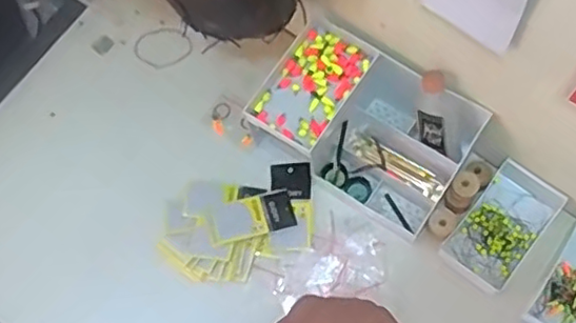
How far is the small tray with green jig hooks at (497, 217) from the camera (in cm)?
75.0
